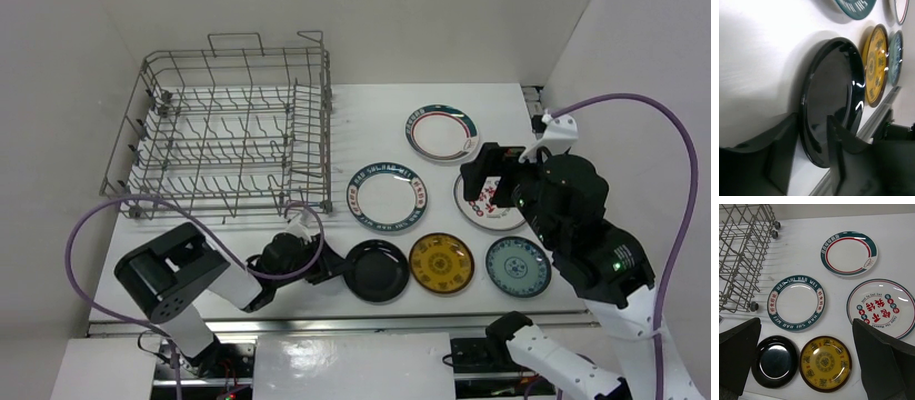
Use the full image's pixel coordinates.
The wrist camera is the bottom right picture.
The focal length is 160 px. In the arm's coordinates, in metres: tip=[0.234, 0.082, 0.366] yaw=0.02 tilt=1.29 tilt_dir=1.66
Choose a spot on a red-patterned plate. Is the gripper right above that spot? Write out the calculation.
Red-patterned plate: at (882, 308)
Going straight down, the gripper lands at: (834, 354)
Error right in the image ≈ 0.150 m
Error up in the image ≈ 0.134 m
Image right, in the arm's axes = (cos(yaw), sin(yaw)) = (cos(0.02), sin(0.02)) = (1.000, 0.020)
Image up, in the arm's axes = (-sin(yaw), cos(yaw)) = (-0.020, 1.000)
Move = error right * image right + error up * image up = 0.150 * (1.000, 0.020) + 0.134 * (-0.020, 1.000) = (0.147, 0.137) m
New position = tip + move = (0.234, 0.082) + (0.147, 0.137) = (0.381, 0.219) m
Length of the move = sqrt(0.147^2 + 0.137^2) = 0.201 m
Lined up (within 0.02 m)? 0.201 >= 0.02, so no
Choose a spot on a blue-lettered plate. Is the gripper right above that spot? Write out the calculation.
Blue-lettered plate: at (797, 303)
Going straight down, the gripper lands at: (834, 354)
Error right in the image ≈ -0.119 m
Error up in the image ≈ 0.165 m
Image right, in the arm's axes = (cos(yaw), sin(yaw)) = (cos(0.02), sin(0.02)) = (1.000, 0.020)
Image up, in the arm's axes = (-sin(yaw), cos(yaw)) = (-0.020, 1.000)
Move = error right * image right + error up * image up = -0.119 * (1.000, 0.020) + 0.165 * (-0.020, 1.000) = (-0.122, 0.163) m
New position = tip + move = (0.234, 0.082) + (-0.122, 0.163) = (0.112, 0.245) m
Length of the move = sqrt((-0.122)^2 + 0.163^2) = 0.204 m
Lined up (within 0.02 m)? 0.204 >= 0.02, so no
